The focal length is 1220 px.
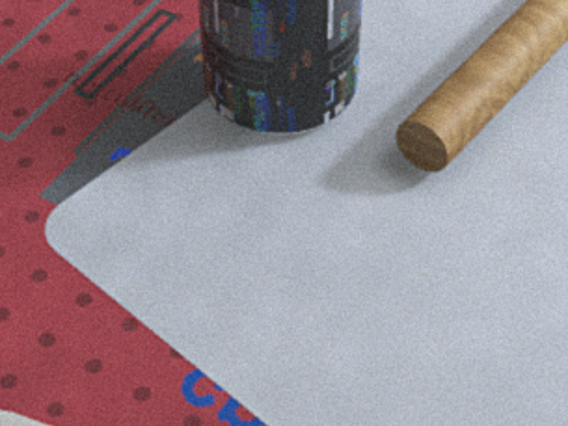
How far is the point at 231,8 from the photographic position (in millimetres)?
466

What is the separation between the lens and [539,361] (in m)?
0.439

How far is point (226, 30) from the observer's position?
0.476 metres

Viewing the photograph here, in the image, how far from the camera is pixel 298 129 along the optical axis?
1.666 ft
